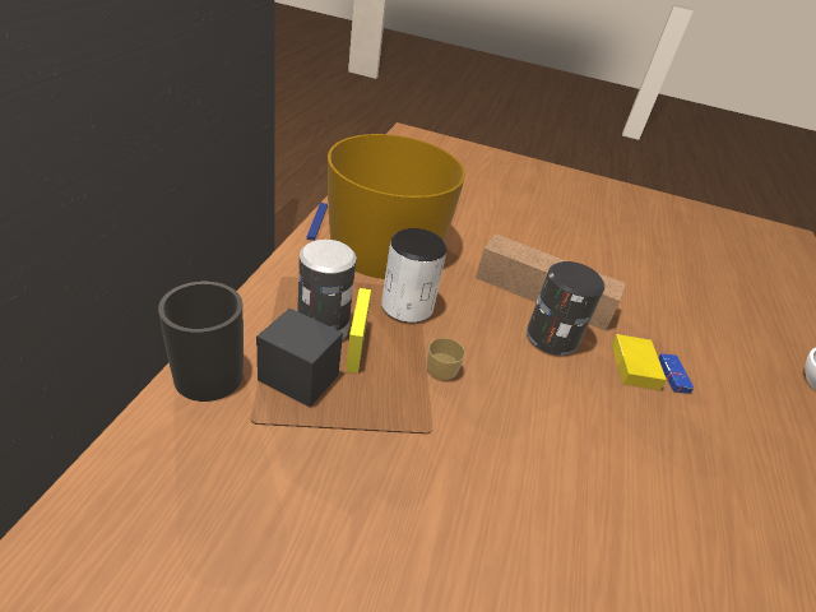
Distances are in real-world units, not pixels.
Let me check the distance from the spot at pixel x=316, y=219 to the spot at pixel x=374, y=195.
about 21.5 centimeters
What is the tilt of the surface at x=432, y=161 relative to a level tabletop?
about 87 deg
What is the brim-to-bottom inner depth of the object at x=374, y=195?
about 14.0 centimeters
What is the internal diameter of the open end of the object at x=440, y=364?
about 4.3 centimeters
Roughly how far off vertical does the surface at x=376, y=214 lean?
about 4 deg
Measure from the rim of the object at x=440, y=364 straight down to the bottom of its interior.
about 2.4 centimeters
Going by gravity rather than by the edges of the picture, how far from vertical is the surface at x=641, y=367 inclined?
about 90 deg
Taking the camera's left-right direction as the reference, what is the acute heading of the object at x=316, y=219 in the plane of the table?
about 86 deg
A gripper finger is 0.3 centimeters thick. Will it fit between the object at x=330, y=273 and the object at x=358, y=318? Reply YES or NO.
YES
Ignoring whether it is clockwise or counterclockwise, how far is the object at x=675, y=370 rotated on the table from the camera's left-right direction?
about 90 deg
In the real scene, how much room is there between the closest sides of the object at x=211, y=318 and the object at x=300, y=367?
about 1.5 centimeters
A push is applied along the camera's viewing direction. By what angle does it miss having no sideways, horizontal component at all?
about 51 deg
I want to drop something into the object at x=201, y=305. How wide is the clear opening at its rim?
about 7.3 centimeters
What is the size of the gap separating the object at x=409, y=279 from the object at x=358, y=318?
about 3.7 centimeters
